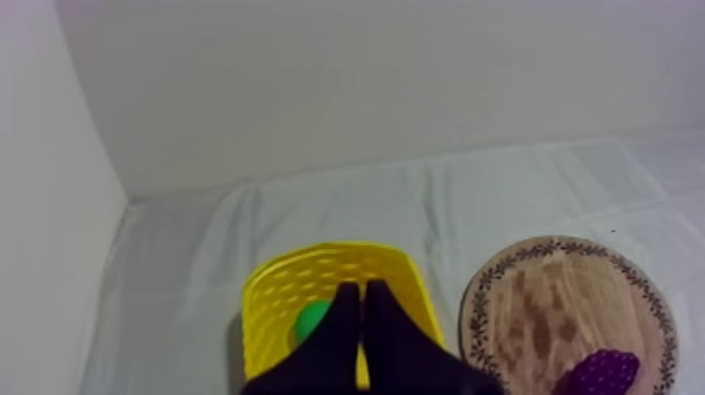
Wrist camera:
In this picture, how far from the camera is the spot at pixel (337, 234)? Answer in inches. Just the number.
24.3
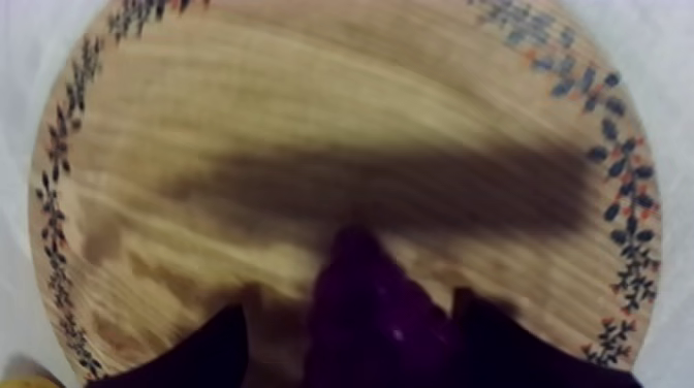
In this picture, how far from the camera is the spot at pixel (608, 60)? Answer in inches. Just the number.
4.9
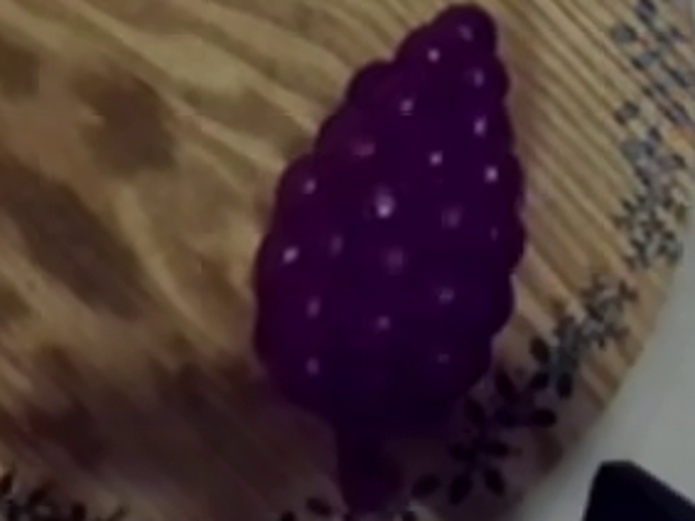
In this picture, how far from the camera is the spot at pixel (649, 342)? Answer in inches. Just the number.
11.4
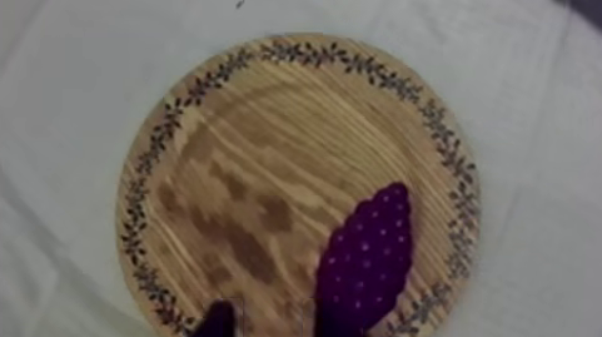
In this picture, how far from the camera is the spot at pixel (560, 228)? Answer in inches. Just the number.
14.8
